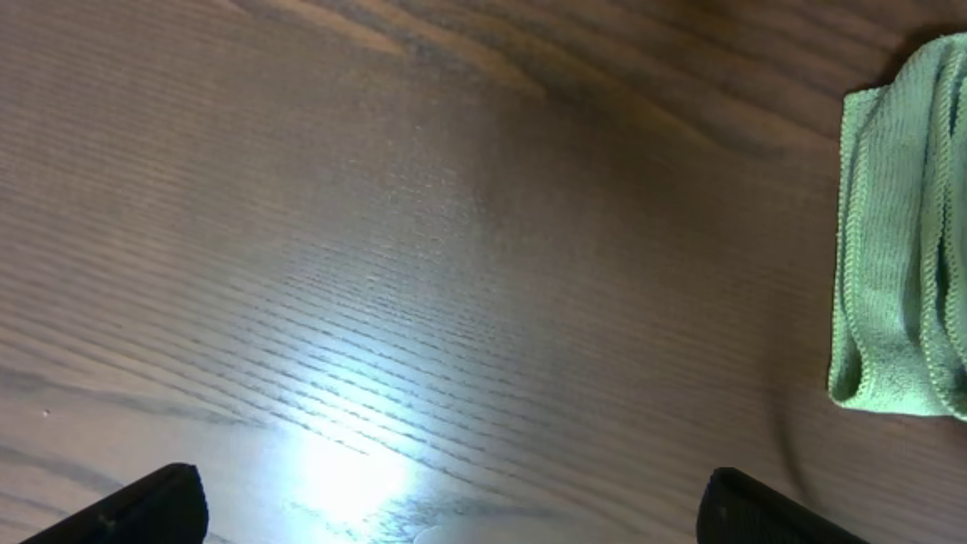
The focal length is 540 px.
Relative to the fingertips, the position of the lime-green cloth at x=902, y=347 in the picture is higher.
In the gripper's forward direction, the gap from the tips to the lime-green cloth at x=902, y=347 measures 0.13 m.
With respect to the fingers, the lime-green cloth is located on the right.
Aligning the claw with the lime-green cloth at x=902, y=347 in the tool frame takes 0.20 m right and 0.05 m down.
